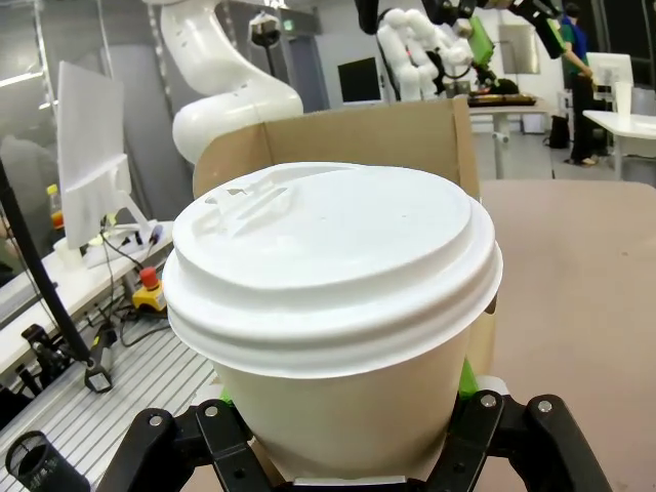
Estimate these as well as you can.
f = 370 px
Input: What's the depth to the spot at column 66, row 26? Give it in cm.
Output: 204.2cm
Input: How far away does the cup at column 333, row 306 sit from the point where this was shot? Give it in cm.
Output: 7.0cm
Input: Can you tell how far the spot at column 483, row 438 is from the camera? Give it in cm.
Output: 8.8cm
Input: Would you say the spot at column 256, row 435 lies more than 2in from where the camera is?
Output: Yes
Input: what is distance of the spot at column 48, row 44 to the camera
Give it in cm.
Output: 196.3cm
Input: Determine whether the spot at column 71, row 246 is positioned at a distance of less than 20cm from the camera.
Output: No
